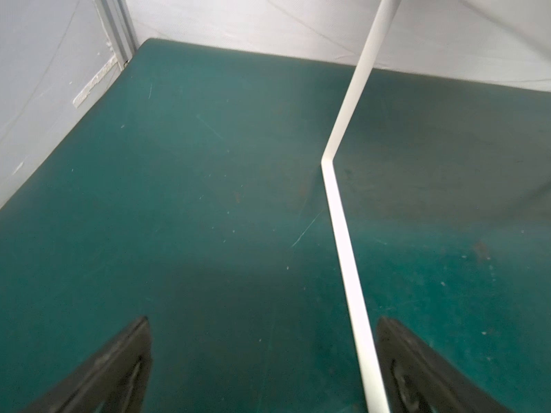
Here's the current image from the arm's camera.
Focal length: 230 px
The image puts pixel (113, 302) at a depth of 157 millimetres.
The camera sees pixel (411, 333) at a depth of 82 millimetres.
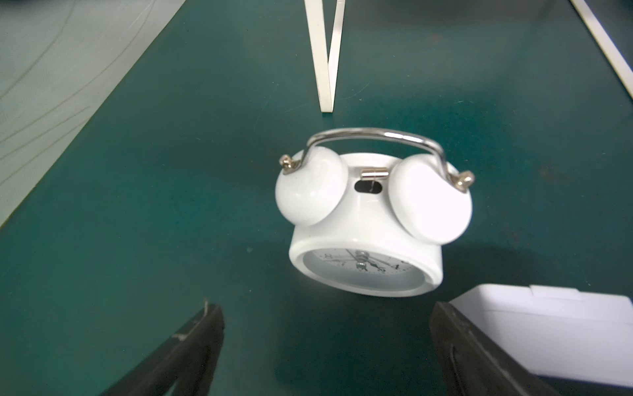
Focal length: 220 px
The image puts pixel (225, 366) at a depth of 156 millimetres.
The camera sees pixel (213, 82) at a depth of 294 millimetres.
